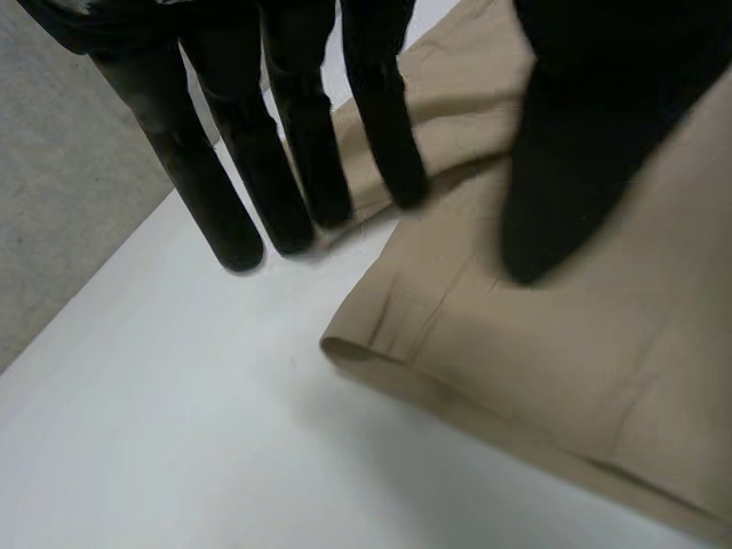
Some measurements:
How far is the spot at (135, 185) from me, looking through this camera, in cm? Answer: about 69 cm
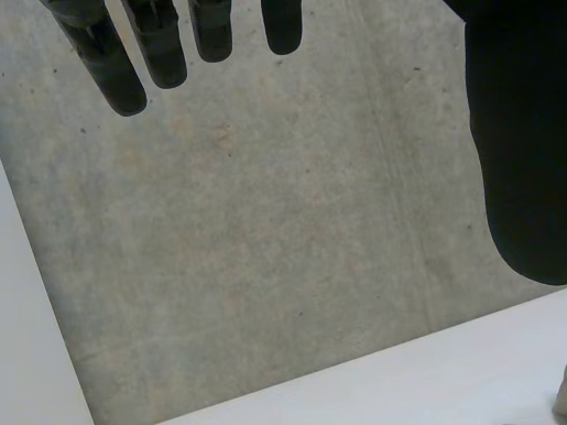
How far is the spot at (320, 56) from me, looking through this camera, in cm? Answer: about 67 cm
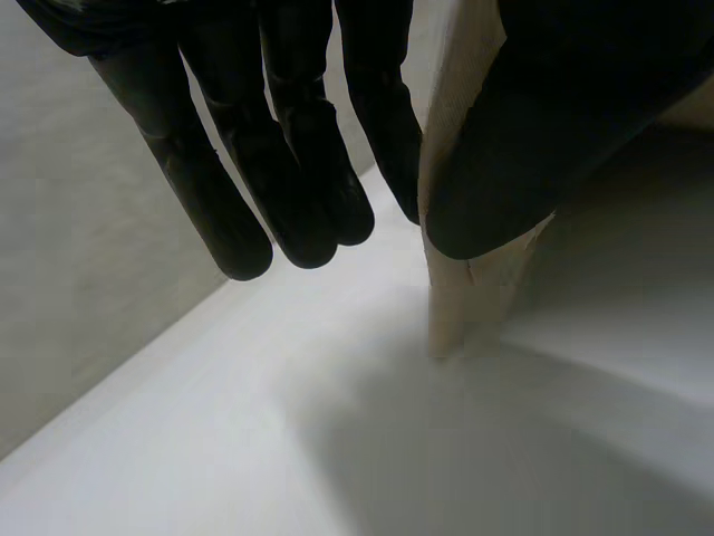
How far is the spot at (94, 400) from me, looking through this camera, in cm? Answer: about 47 cm
